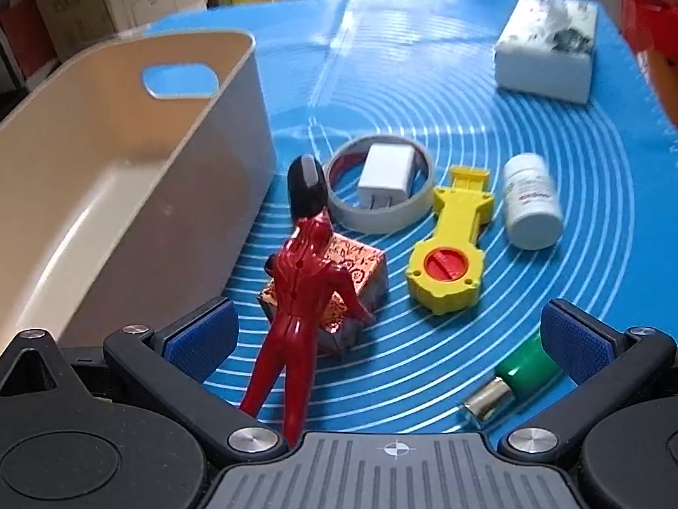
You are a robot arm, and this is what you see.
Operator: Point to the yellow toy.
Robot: 453,237
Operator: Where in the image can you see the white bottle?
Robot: 532,194
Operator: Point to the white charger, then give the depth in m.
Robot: 393,175, 0.337 m
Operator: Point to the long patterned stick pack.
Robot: can't see any long patterned stick pack
